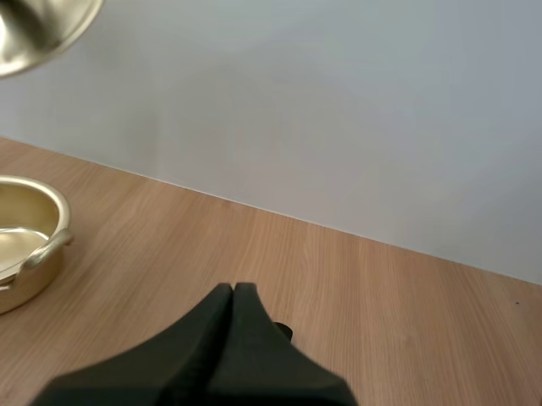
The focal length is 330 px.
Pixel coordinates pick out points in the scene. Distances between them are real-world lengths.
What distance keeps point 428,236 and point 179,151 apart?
0.40 meters

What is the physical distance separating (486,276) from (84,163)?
0.66m

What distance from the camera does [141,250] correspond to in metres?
0.41

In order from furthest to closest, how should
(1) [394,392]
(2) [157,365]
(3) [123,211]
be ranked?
(3) [123,211], (1) [394,392], (2) [157,365]

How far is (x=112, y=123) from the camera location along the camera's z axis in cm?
47.7

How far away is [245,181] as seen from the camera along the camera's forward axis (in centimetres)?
49.7

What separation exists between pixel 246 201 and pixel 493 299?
0.39 m

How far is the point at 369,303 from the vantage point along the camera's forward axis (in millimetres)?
424

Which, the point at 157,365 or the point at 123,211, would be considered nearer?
the point at 157,365

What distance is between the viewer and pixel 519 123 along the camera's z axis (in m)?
0.37

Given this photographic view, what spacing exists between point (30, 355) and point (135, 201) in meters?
0.23

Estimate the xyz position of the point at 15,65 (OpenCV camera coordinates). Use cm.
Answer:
(-19.8, -10.9, 25.1)

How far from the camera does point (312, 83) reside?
1.281 feet

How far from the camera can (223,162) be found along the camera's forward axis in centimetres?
48.4

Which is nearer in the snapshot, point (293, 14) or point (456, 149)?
point (293, 14)

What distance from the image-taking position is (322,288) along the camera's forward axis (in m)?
0.43

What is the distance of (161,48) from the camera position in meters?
0.40

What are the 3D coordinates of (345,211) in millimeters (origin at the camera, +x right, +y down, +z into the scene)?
(109, 7, 496)

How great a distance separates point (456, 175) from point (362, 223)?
146 mm

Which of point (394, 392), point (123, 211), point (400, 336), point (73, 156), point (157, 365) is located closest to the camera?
point (157, 365)

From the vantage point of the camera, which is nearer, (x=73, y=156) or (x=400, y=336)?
(x=400, y=336)

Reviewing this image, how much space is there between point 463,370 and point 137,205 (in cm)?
47.0

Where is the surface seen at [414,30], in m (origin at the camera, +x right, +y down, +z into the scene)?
(0.147, -0.183, 0.338)
